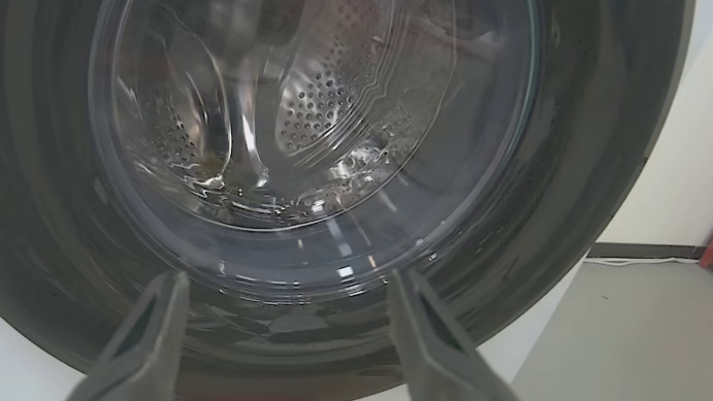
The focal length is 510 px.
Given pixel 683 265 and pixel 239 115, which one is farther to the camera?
pixel 683 265

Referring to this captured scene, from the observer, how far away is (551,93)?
1.219 ft

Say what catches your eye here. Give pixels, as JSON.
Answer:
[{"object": "round dark-rimmed glass door", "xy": [309, 63]}]

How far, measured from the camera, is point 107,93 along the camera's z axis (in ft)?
0.92

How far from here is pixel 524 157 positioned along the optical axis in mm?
394

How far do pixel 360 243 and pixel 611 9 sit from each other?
0.753 feet

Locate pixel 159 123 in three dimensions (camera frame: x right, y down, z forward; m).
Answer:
(-0.129, -0.051, 0.314)

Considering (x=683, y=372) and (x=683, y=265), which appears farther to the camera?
(x=683, y=265)

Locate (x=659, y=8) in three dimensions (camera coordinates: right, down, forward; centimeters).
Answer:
(18.9, -12.1, 33.6)

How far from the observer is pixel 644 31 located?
344 millimetres

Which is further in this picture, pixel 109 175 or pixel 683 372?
pixel 683 372

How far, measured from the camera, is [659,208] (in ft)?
3.84

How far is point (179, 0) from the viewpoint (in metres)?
0.28

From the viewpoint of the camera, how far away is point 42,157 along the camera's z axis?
268 millimetres

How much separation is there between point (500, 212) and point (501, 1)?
15.7 centimetres

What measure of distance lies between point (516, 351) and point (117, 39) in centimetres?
46.6

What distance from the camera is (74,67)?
260 mm

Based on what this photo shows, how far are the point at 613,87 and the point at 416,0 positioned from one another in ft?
0.49
